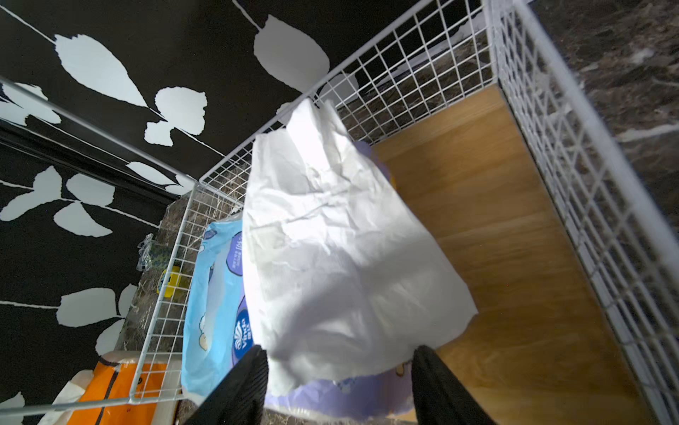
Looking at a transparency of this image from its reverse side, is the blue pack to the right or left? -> right
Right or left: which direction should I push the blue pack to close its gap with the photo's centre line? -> right
